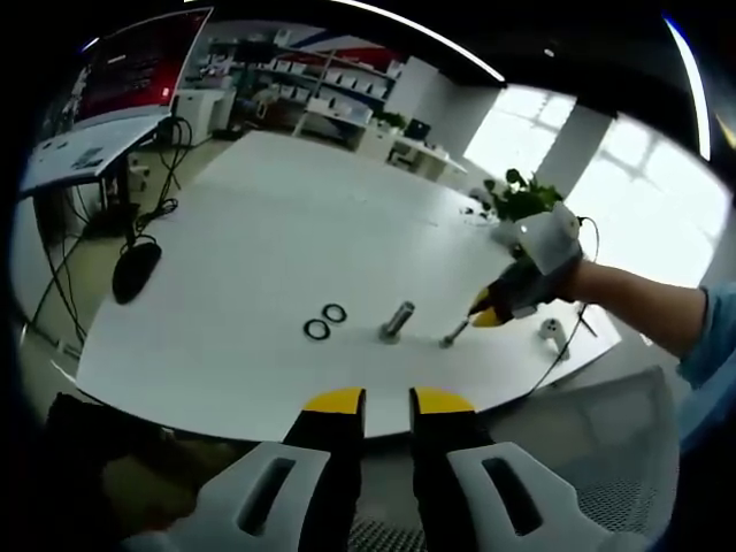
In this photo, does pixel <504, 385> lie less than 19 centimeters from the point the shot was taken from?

No.

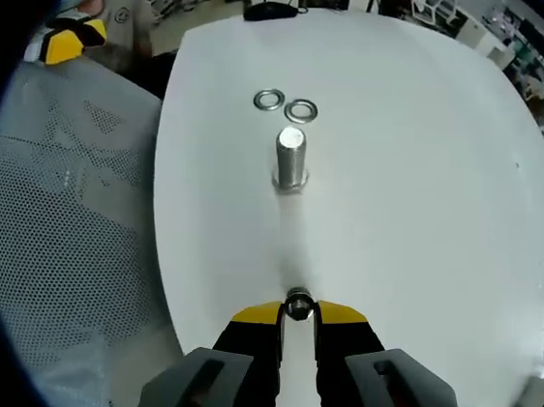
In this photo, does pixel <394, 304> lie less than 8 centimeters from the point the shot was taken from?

No.

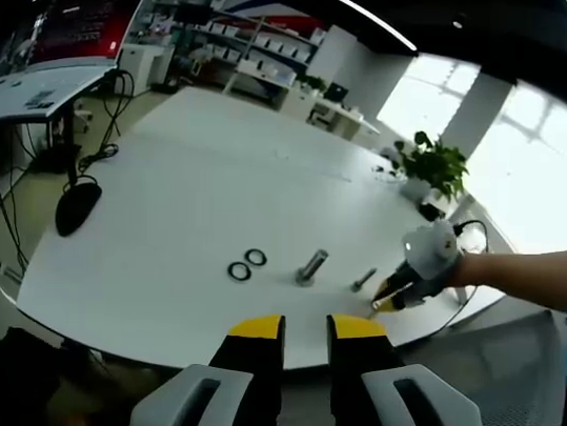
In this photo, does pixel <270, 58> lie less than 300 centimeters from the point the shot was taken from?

No.

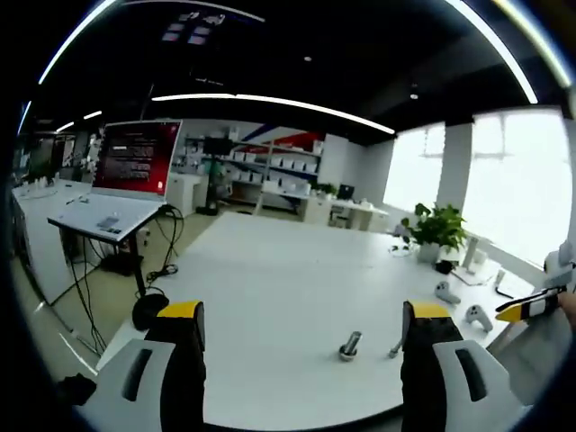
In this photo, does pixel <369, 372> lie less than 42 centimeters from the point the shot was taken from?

Yes.

